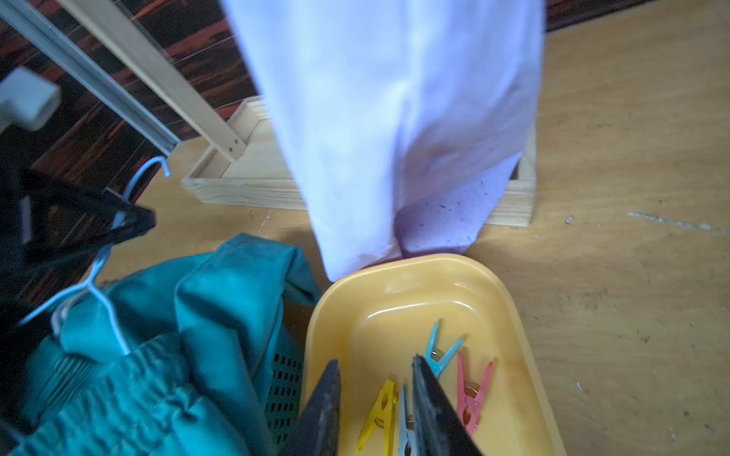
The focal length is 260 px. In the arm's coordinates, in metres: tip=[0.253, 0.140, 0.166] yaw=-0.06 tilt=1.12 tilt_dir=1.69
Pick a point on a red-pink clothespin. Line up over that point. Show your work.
Red-pink clothespin: at (470, 402)
Going straight down, the gripper lands at: (435, 402)
Gap right in the picture ≈ 0.028 m
Gap up in the picture ≈ -0.001 m
Picture right, in the arm's axes = (cos(yaw), sin(yaw)) = (cos(-0.06), sin(-0.06)) = (0.998, -0.060)
Picture up, in the arm's axes = (-sin(yaw), cos(yaw)) = (0.060, 0.998)
Move = gap right × picture right + gap up × picture up = 0.028 × (0.998, -0.060) + (-0.001) × (0.060, 0.998) = (0.028, -0.003) m
New position = tip + move = (0.253, 0.140) + (0.028, -0.003) = (0.281, 0.137) m
Length of the move = √(0.028² + (-0.003)²) = 0.028 m
Lined up before the move (within 0.02 m)? 0.028 ≥ 0.02, so no
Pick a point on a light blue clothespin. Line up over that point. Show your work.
Light blue clothespin: at (439, 364)
Going straight down, the gripper lands at: (435, 402)
Gap right in the picture ≈ 0.009 m
Gap up in the picture ≈ 0.025 m
Picture right, in the arm's axes = (cos(yaw), sin(yaw)) = (cos(-0.06), sin(-0.06)) = (0.998, -0.060)
Picture up, in the arm's axes = (-sin(yaw), cos(yaw)) = (0.060, 0.998)
Move = gap right × picture right + gap up × picture up = 0.009 × (0.998, -0.060) + 0.025 × (0.060, 0.998) = (0.010, 0.024) m
New position = tip + move = (0.253, 0.140) + (0.010, 0.024) = (0.263, 0.164) m
Length of the move = √(0.010² + 0.024²) = 0.026 m
Lined up before the move (within 0.02 m)? 0.026 ≥ 0.02, so no
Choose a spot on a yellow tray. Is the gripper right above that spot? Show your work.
Yellow tray: at (378, 311)
Going straight down, the gripper lands at: (435, 402)
Gap right in the picture ≈ -0.046 m
Gap up in the picture ≈ 0.074 m
Picture right, in the arm's axes = (cos(yaw), sin(yaw)) = (cos(-0.06), sin(-0.06)) = (0.998, -0.060)
Picture up, in the arm's axes = (-sin(yaw), cos(yaw)) = (0.060, 0.998)
Move = gap right × picture right + gap up × picture up = -0.046 × (0.998, -0.060) + 0.074 × (0.060, 0.998) = (-0.041, 0.077) m
New position = tip + move = (0.253, 0.140) + (-0.041, 0.077) = (0.212, 0.217) m
Length of the move = √((-0.041)² + 0.077²) = 0.087 m
Lined up (within 0.02 m)? 0.087 ≥ 0.02, so no
